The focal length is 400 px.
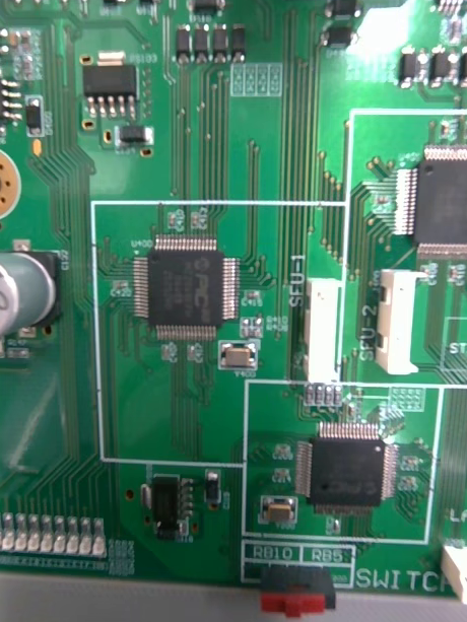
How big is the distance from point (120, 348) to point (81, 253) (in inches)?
0.54

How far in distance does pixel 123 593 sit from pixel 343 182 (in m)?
0.07

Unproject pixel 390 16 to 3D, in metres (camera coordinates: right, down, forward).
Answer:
(0.019, -0.035, 0.047)

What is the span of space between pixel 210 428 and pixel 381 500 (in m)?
0.03

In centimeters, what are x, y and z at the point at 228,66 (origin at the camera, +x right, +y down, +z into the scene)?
(-0.1, -3.0, 4.9)

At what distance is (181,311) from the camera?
0.05 m

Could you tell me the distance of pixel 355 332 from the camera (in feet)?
0.17

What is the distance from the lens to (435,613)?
59mm

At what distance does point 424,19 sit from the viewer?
0.05m

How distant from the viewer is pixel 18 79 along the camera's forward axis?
0.05m

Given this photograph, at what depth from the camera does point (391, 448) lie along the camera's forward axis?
5.5cm

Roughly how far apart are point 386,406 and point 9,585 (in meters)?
0.06

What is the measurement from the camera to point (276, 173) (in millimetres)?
50

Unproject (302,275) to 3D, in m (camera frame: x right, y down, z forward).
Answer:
(0.009, -0.005, 0.052)

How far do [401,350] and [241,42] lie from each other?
0.140 feet

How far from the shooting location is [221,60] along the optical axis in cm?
4.9

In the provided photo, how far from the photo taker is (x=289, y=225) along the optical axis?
51mm

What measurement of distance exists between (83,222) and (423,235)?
0.143 feet
